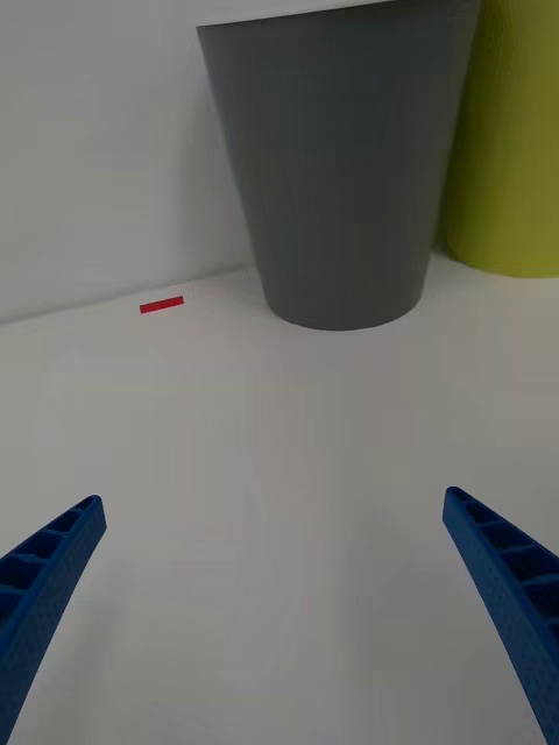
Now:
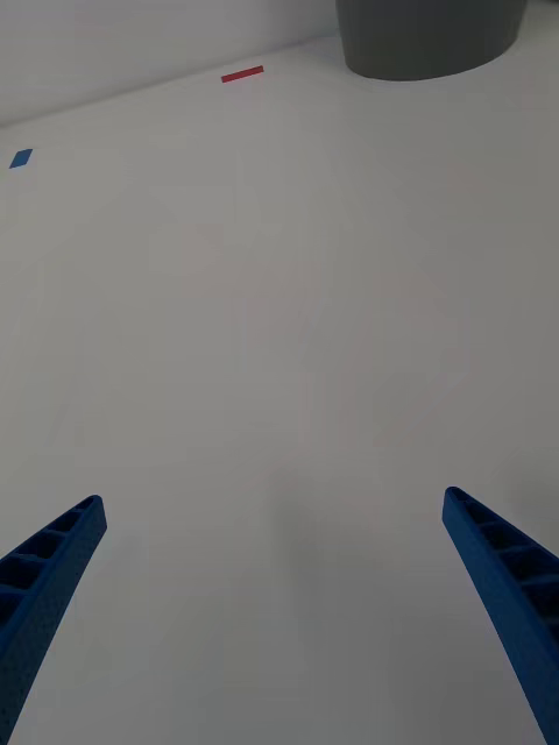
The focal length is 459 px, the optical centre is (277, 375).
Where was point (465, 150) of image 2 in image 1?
[396, 430]
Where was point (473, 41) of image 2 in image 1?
[383, 303]
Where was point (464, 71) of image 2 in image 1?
[377, 325]
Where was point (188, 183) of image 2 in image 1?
[98, 457]
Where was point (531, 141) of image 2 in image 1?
[458, 422]
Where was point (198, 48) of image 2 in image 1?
[114, 278]
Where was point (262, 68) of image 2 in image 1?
[182, 299]
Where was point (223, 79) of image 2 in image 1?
[142, 308]
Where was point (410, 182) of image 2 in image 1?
[346, 473]
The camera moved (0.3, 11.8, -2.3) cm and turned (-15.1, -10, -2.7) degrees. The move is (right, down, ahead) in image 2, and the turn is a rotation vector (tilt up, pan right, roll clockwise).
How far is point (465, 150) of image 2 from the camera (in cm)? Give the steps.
Same point in image 1: (396, 430)
Lens distortion: small
Corrected for the turn = (396, 430) rotated by (15.1, 10, 2.7) degrees = (487, 316)
Parallax in y = 316 - 150 = 166 px
Pixels from centre = 316 - 375 = -59 px
Depth = (focal length * move down - pixels from centre * move ahead) / parallax = (459 * 11.8 - (-59) * (-2.3)) / 166 = (5416.2 - 135.7) / 166 = 5280.5 / 166 = 31.8 cm
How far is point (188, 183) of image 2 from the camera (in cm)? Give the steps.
Same point in image 1: (98, 457)
Lens distortion: small
Corrected for the turn = (98, 457) rotated by (15.1, 10, 2.7) degrees = (186, 328)
Parallax in y = 328 - 183 = 145 px
Pixels from centre = 328 - 375 = -47 px
Depth = (focal length * move down - pixels from centre * move ahead) / parallax = (459 * 11.8 - (-47) * (-2.3)) / 145 = (5416.2 - 108.1) / 145 = 5308.1 / 145 = 36.6 cm
